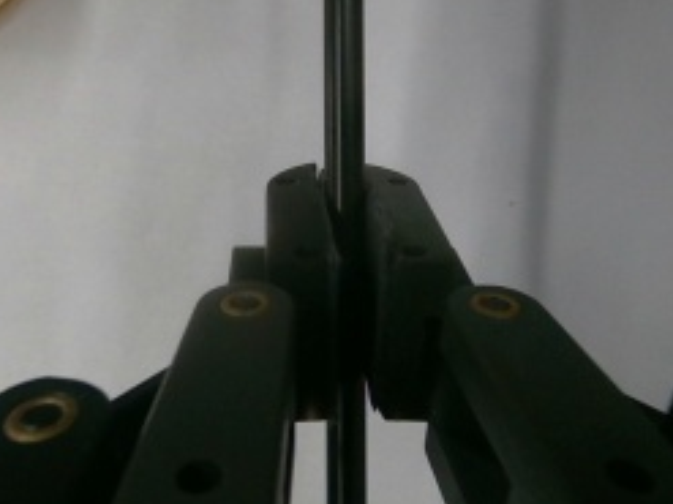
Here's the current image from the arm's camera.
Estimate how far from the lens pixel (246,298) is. 81 millimeters
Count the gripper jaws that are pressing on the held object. Two jaws are pressing on it, one from each side.
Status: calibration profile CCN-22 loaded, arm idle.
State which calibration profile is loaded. The loaded calibration profile is CCN-22.
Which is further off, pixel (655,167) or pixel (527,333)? Pixel (655,167)
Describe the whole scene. A dark gripper with brass-coloured rings at its joints is closed around a thin, dark, shiny rod. Behind it is a plain, pale surface with soft shadows running across it.
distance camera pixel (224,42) 209 millimeters
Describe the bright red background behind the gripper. The background isn't bright red; it is a pale greyish white.
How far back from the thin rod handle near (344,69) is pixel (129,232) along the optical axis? 97 millimeters
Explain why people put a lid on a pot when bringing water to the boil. A lid traps heat and steam, so the water boils sooner and uses less energy.
